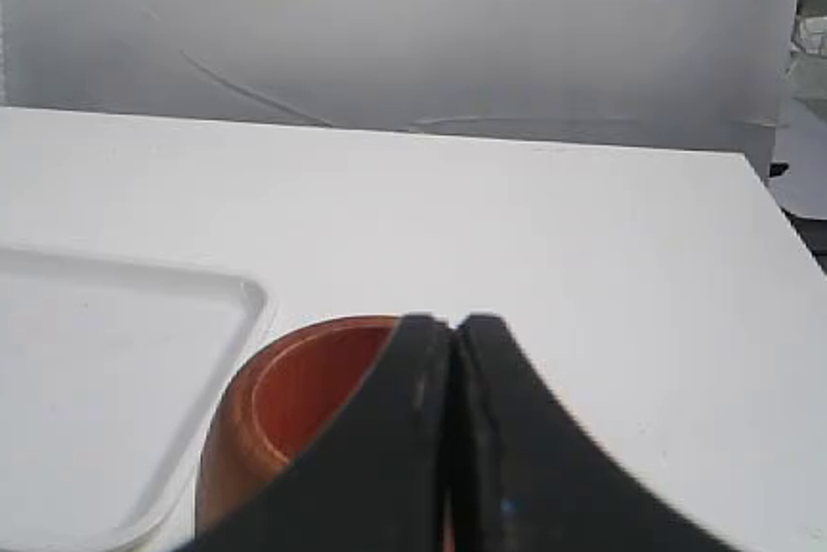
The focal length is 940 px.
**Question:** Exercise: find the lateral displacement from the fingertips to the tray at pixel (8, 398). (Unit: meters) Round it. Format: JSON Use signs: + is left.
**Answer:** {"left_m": 0.19}

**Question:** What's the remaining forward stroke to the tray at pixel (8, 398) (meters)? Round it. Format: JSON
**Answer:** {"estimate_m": 0.26}

